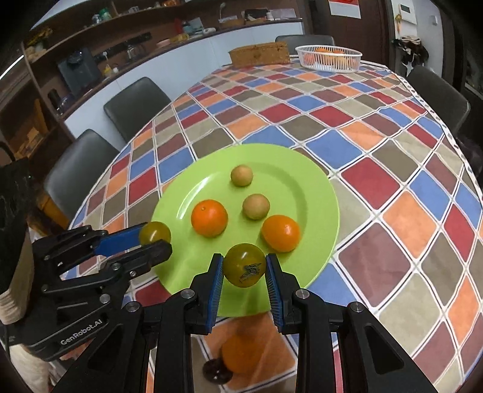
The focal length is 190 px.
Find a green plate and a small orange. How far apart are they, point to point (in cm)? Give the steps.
Green plate: at (299, 191), depth ~ 20.1 cm
Small orange: at (208, 214), depth ~ 18.3 cm
Gap in the image plane ~ 10.0 cm
Depth gap = 20.1 - 18.3 = 1.8 cm
Straight-line distance = sqrt(gap in the image plane**2 + depth gap**2) = sqrt(10.0**2 + 1.8**2) = 10.2 cm
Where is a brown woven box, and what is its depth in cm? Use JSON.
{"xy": [272, 52], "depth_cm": 55.9}
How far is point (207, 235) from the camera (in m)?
0.190
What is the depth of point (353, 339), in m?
0.049
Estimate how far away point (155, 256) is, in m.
0.121
